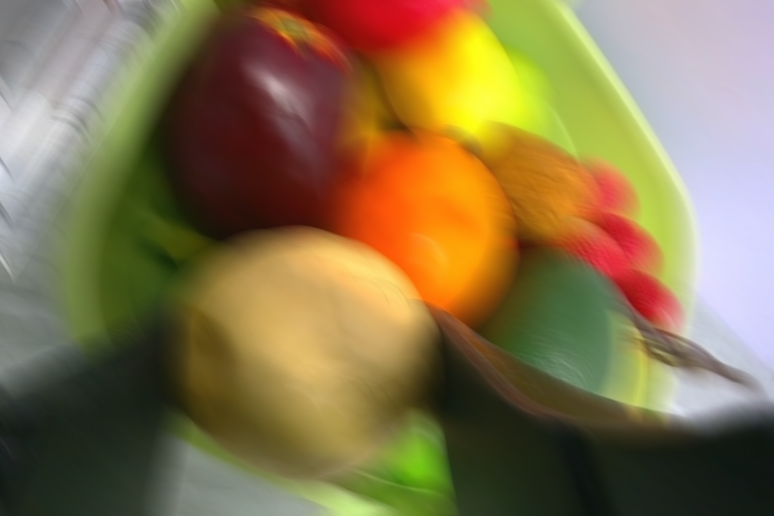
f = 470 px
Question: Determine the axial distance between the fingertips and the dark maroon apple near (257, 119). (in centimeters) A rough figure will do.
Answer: 5cm

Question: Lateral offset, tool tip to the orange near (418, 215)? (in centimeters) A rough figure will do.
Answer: 4cm right

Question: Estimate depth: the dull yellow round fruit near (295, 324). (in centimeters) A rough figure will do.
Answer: 11cm

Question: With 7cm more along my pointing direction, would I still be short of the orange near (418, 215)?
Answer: no

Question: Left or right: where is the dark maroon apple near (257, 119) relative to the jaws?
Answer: left

